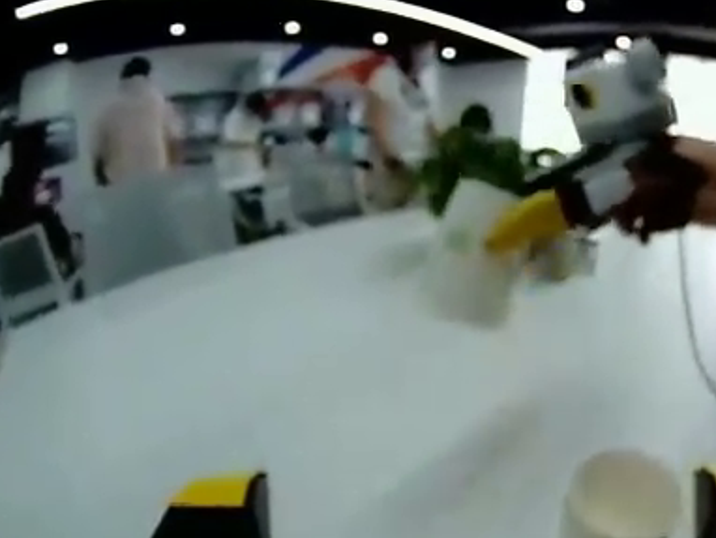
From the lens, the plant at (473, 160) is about 73 centimeters away.
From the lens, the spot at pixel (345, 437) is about 39 centimeters away.
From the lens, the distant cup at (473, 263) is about 23 centimeters away.
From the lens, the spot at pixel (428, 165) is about 80 centimeters away.
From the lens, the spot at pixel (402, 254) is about 97 centimeters away.
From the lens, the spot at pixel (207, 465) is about 36 centimeters away.
